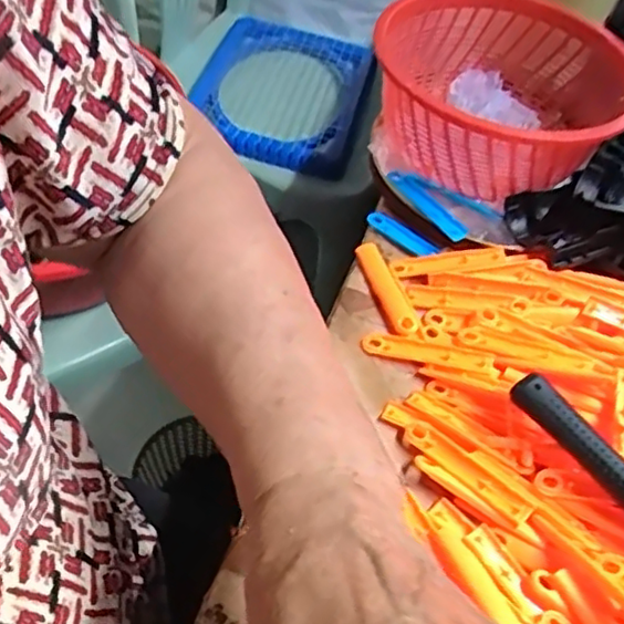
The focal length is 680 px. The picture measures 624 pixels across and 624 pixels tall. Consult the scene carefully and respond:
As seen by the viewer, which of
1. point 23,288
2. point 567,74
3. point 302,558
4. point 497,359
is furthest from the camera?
point 567,74

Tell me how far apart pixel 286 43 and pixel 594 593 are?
1029mm

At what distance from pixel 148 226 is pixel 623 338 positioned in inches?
11.03

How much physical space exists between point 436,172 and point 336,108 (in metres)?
0.673

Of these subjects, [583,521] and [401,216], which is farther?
[401,216]

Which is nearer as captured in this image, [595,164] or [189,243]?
[189,243]

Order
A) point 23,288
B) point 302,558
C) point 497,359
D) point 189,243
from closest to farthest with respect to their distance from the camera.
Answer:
point 302,558 → point 23,288 → point 189,243 → point 497,359

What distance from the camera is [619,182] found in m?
0.470

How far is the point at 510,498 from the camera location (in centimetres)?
34.3

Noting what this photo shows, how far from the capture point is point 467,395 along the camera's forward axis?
0.394 m

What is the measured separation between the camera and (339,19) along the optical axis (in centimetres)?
116.2

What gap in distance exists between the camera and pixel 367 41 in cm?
113.5

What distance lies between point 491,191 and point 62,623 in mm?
381

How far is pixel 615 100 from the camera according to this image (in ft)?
1.683

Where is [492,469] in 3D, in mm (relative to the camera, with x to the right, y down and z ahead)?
(95, 83, 356)

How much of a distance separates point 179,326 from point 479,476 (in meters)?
0.175

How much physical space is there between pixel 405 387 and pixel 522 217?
16.4 centimetres

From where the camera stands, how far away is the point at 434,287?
447 millimetres

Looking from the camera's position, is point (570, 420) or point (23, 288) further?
point (570, 420)

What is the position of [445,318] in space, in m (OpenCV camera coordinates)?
(0.084, 0.005, 0.438)

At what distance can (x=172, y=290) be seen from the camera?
0.296 meters

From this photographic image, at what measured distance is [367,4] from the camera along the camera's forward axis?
1135 millimetres

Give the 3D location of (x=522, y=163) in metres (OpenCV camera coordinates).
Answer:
(0.134, -0.093, 0.455)
